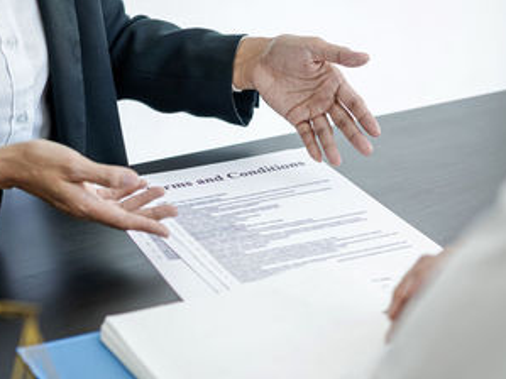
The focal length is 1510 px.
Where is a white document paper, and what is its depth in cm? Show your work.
Position in the image: (275, 224)
Endpoints: (129, 234), (440, 247)
Span in the image = sqrt((440 - 129)^2 + (247 - 234)^2) = 311 px
Physical span ≈ 26.2 cm
Distance from the camera = focal length * physical span / span in the image = 1510 * 26.2 / 311 = 127.2 cm
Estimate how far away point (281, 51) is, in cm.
144.1
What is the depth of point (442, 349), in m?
0.723
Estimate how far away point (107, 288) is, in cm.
117.9
